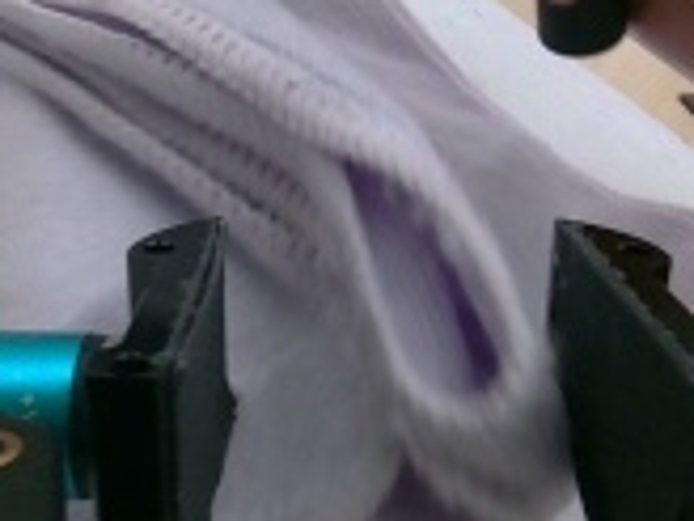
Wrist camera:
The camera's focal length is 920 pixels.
the cloth at [315, 192] depth from viewpoint: 11.8 cm
the spot at pixel [179, 400] depth from viewpoint: 7.5 cm
the spot at pixel [27, 218] depth from viewpoint: 12.8 cm
the spot at pixel [641, 120] depth from viewpoint: 37.5 cm
the spot at pixel [226, 171] depth from viewpoint: 12.8 cm
the spot at pixel [509, 2] depth from viewpoint: 41.0 cm
nearer the camera, the spot at pixel [65, 353] or the spot at pixel [251, 315]: the spot at pixel [65, 353]
